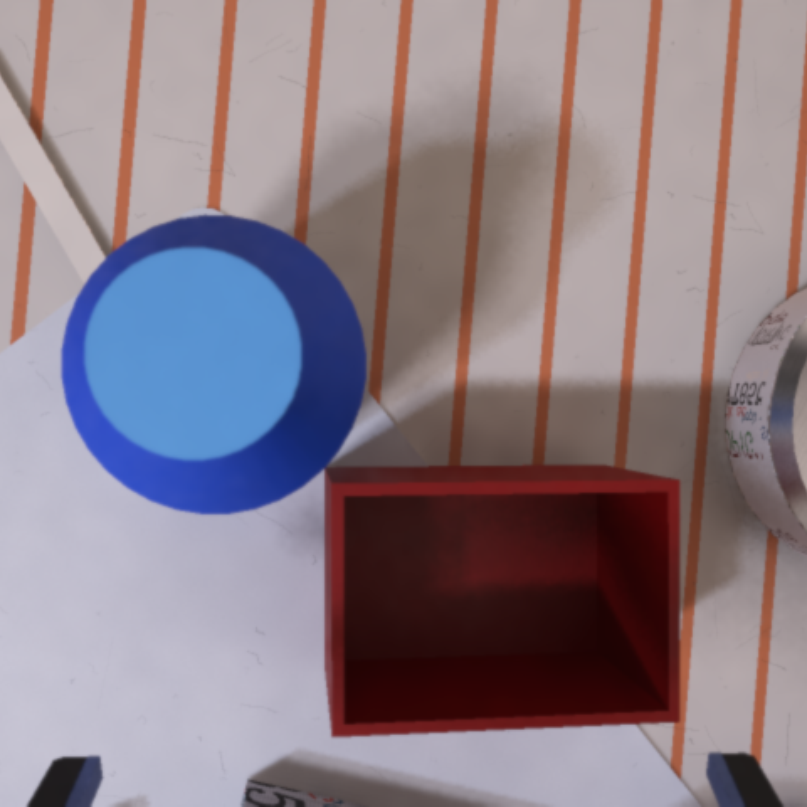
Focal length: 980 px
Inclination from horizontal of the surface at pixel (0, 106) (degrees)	0°
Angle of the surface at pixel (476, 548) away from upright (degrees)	90°
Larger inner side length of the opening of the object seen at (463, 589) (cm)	7.3 cm
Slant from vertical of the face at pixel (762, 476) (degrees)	0°
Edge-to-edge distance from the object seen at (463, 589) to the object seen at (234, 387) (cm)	0.5 cm
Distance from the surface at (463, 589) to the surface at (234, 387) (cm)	14.5 cm
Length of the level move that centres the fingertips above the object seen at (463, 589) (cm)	3.3 cm
